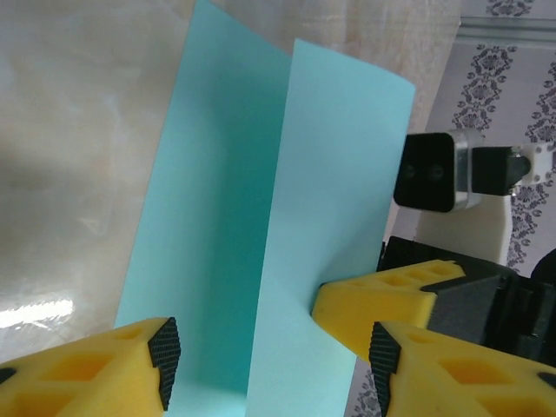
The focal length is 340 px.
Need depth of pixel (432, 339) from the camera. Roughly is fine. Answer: 78 millimetres
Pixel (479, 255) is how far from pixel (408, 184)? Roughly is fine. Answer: 50 millimetres
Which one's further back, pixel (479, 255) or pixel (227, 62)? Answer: Pixel (479, 255)
